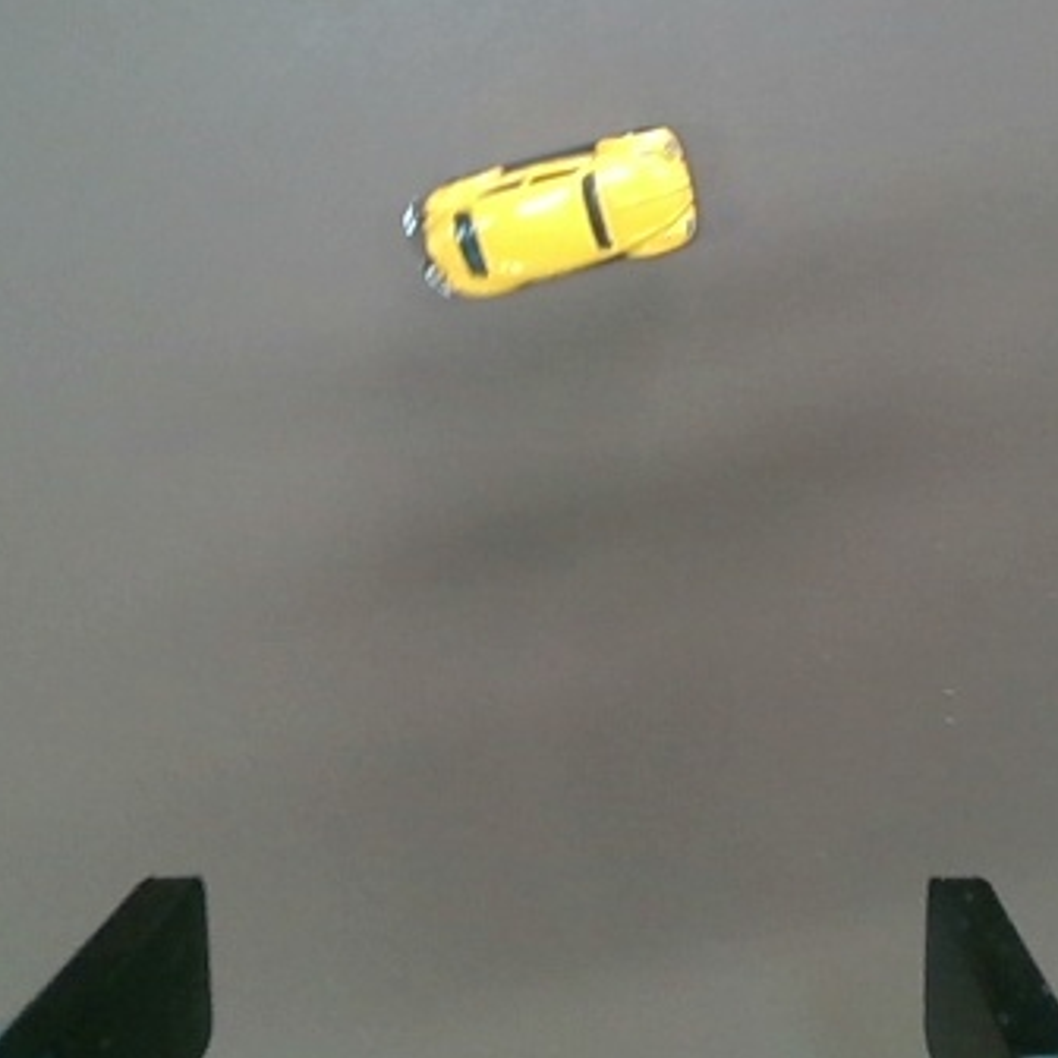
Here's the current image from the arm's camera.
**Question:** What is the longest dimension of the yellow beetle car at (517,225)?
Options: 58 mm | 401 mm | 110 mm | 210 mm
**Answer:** 110 mm

